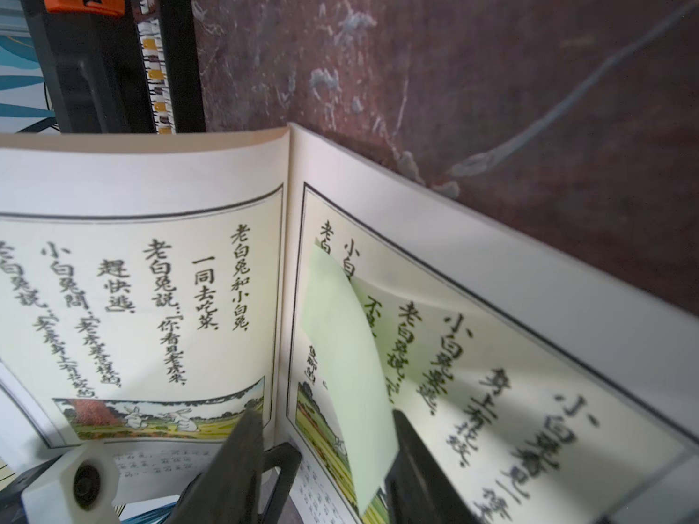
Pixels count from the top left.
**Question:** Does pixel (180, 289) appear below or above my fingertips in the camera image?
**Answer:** Above.

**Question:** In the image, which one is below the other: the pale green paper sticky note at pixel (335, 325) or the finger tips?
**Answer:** The finger tips.

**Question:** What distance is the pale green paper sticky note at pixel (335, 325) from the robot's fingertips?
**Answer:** 0.040 m.

